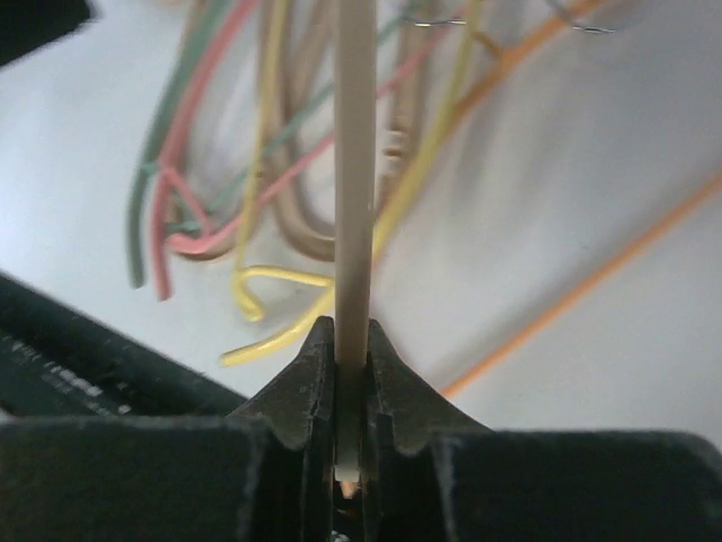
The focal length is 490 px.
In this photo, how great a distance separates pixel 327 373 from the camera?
100 mm

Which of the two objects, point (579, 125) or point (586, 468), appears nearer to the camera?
point (586, 468)

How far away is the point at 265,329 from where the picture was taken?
0.286 metres

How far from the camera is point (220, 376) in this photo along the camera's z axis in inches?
11.44

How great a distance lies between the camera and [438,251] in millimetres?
259

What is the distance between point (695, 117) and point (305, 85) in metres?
0.209

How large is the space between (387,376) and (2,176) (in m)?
0.419

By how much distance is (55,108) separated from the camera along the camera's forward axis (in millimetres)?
373

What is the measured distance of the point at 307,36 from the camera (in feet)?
0.996

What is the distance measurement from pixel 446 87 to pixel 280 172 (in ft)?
0.349

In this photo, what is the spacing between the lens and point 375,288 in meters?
0.268

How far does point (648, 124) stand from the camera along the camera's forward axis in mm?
234

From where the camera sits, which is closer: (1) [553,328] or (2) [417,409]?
(2) [417,409]

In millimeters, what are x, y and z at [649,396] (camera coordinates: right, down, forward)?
(129, 56, 218)

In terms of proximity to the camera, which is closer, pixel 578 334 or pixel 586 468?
pixel 586 468

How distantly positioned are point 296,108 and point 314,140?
0.024m

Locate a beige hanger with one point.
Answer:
(355, 169)

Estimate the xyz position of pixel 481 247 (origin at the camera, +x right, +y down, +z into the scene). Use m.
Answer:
(0.062, -0.012, 0.252)
